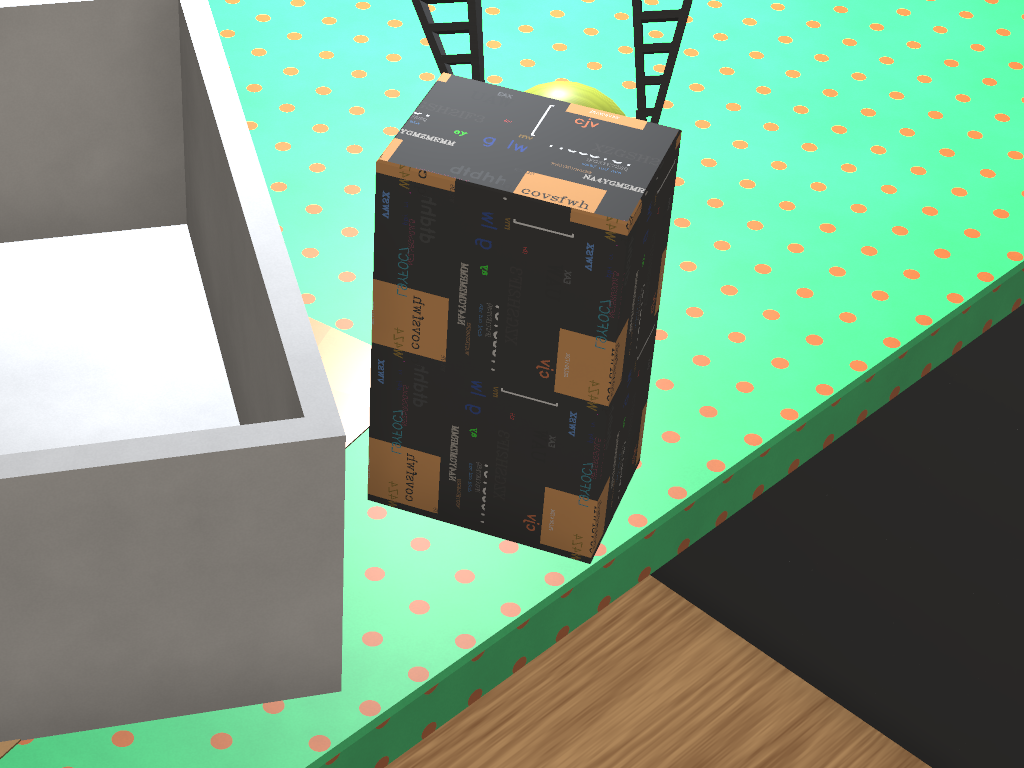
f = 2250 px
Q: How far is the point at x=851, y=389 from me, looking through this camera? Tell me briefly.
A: The depth is 951 mm.
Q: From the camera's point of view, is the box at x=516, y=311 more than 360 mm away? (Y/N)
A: Y
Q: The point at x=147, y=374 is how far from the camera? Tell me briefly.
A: About 923 mm from the camera.
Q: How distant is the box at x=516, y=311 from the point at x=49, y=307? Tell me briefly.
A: roughly 255 mm
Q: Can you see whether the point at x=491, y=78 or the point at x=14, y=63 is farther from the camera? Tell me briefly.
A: The more distant is the point at x=491, y=78.
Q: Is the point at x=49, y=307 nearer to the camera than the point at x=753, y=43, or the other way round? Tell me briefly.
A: The nearer one is the point at x=49, y=307.
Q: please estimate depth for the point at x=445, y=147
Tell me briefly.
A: The camera is 784 mm from the point at x=445, y=147.
